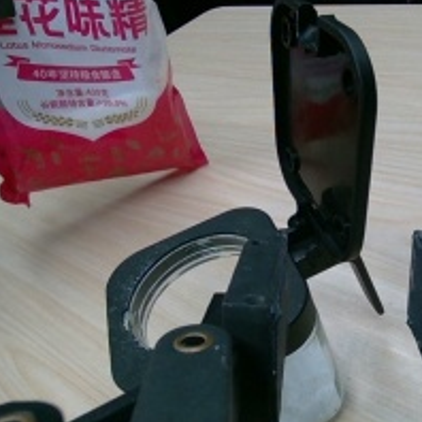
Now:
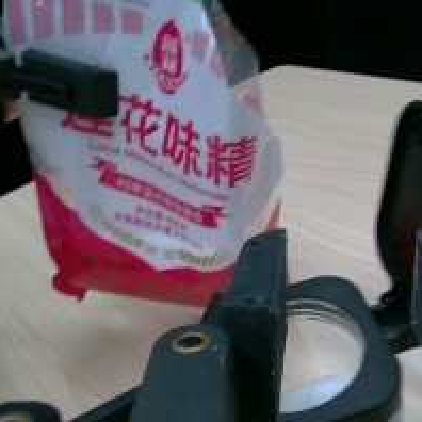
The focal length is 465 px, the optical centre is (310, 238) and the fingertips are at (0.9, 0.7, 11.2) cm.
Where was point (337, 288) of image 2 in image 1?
[250, 219]
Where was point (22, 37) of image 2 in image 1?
out of view
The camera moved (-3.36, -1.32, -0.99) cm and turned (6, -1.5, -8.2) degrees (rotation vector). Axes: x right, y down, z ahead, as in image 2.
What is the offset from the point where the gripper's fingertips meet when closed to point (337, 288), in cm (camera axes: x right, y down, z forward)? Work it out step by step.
Match in image 1: (250, 219)
Lens distortion: small
With the camera's turn undone = (250, 219) rotated by (-6, 1.5, 8.2) degrees = (262, 260)
Parallax in x = 262 - 337 = -75 px
Pixels from centre = 262 - 310 = -48 px
Depth = (focal length · move right - pixels from centre · move ahead) / parallax = (465 · (-3.36) - (-48) · (-0.99)) / (-75) = (-1562.4 - 47.52) / (-75) = -1609.92 / (-75) = 21.5 cm
Right of the camera = (x - centre x) · depth / focal length = (337 - 310) · 21.5 / 465 = 1.2 cm
Down from the camera = (y - centre y) · depth / focal length = (288 - 238) · 21.5 / 465 = 2.3 cm
Offset = (right, down, depth) - fingertips = (1.2, 2.3, 21.5) - (0.9, 0.7, 11.2) = (0.3, 1.6, 10.3) cm
Between the fingers? no
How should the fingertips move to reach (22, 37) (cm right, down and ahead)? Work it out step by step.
Match in image 1: out of view, so can't triangulate
Depth ≈ 20.1 cm
Right of the camera ≈ -12.6 cm
Down from the camera ≈ -8.8 cm
Offset = (right, down, depth) - fingertips = (-12.6, -8.8, 20.1) - (0.9, 0.7, 11.2) = (-13.5, -9.5, 8.9) cm
Between the fingers? no
